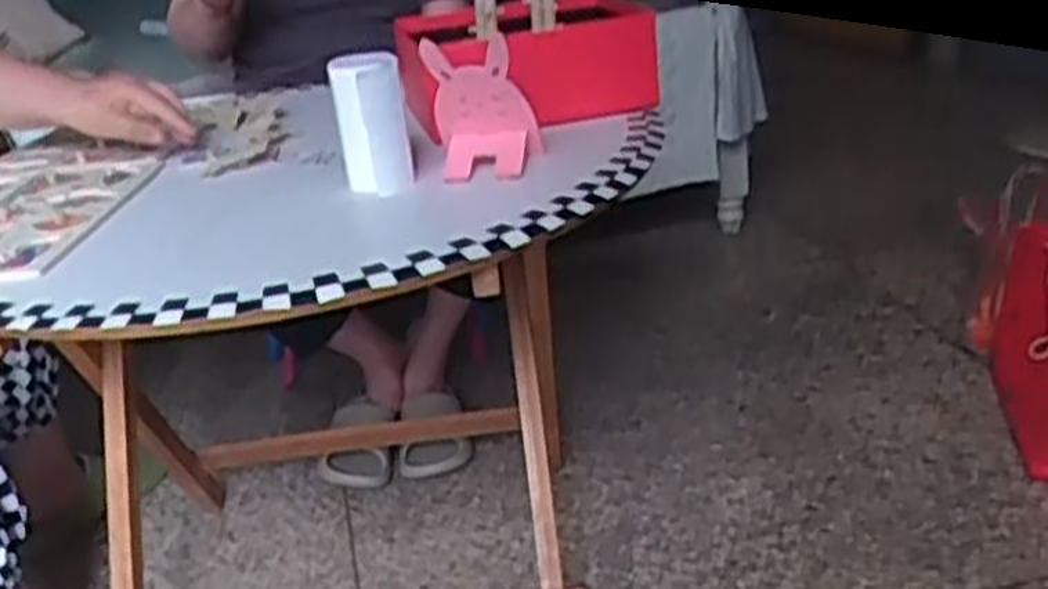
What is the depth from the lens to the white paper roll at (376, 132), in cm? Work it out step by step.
Opposite edges: (360, 53), (386, 196)
Real size across the view ≈ 13.3 cm
Size in pixels = √((386 − 360)² + (196 − 53)²) = 145 px
Focal length ≈ 1090 px
Depth = focal length × real size / size in pixels = 1090 × 13.3 / 145 = 100.0 cm
